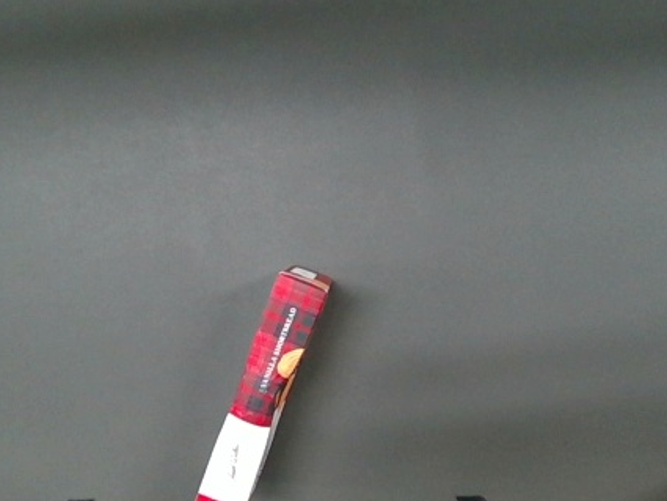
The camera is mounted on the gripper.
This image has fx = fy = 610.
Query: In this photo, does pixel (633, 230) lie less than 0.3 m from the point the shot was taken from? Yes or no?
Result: No.
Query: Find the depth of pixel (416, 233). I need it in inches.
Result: About 22.3 in.
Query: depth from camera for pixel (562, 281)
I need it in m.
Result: About 0.566 m.
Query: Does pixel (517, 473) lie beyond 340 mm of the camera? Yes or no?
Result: Yes.
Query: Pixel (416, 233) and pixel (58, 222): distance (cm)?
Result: About 33.5 cm.
